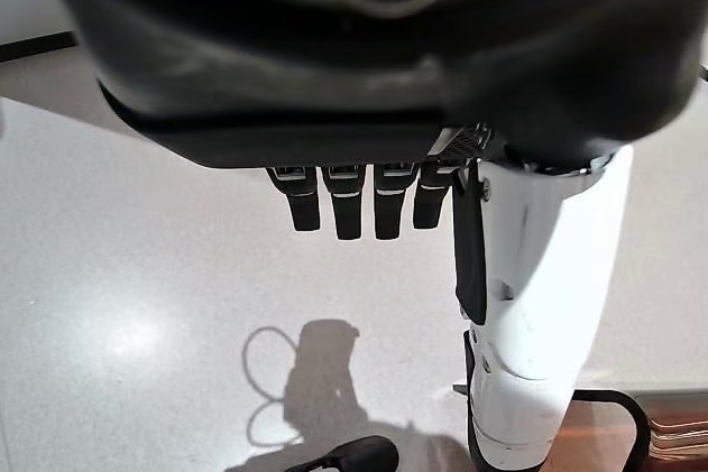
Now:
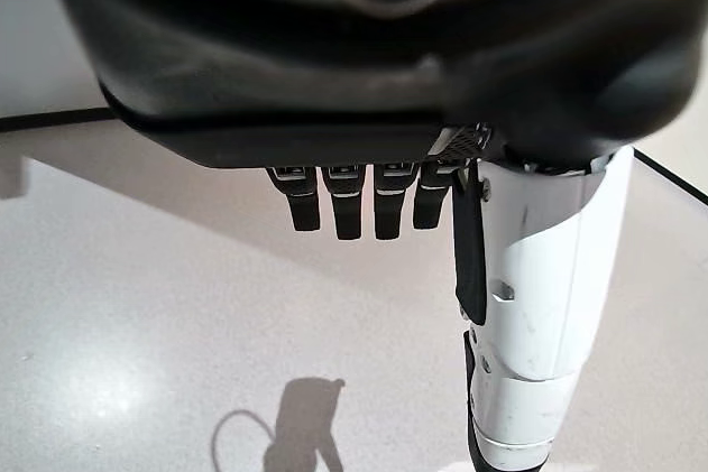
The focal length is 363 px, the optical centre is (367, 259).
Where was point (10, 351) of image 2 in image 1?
[17, 296]
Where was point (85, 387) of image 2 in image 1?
[98, 326]
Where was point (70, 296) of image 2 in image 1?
[67, 238]
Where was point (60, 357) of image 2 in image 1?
[67, 299]
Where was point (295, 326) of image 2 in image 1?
[302, 255]
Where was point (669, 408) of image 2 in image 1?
[687, 314]
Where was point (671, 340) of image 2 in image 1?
[692, 247]
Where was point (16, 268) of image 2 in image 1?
[6, 213]
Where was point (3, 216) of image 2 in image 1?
out of view
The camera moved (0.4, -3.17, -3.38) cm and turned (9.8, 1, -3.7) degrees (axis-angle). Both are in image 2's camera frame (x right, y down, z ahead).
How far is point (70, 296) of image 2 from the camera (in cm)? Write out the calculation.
In image 1: (67, 238)
Lens distortion: small
With the camera's turn undone = (67, 238) rotated by (-9.8, -1, 3.7) degrees = (56, 280)
Shift in y = 280 − 296 = -16 px
Pixels from centre = 280 − 259 = 21 px
Depth = (focal length × move down − pixels from centre × move ahead) / shift = (363 × (-3.17) − 21 × (-3.38)) / (-16) = (-1150.71 − (-70.98)) / (-16) = -1079.73 / (-16) = 67.5 cm
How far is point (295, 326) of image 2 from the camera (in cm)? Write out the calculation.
In image 1: (302, 255)
Lens distortion: small
With the camera's turn undone = (302, 255) rotated by (-9.8, -1, 3.7) degrees = (293, 313)
Shift in y = 313 − 326 = -13 px
Pixels from centre = 313 − 259 = 54 px
Depth = (focal length × move down − pixels from centre × move ahead) / shift = (363 × (-3.17) − 54 × (-3.38)) / (-13) = (-1150.71 − (-182.52)) / (-13) = -968.19 / (-13) = 74.5 cm
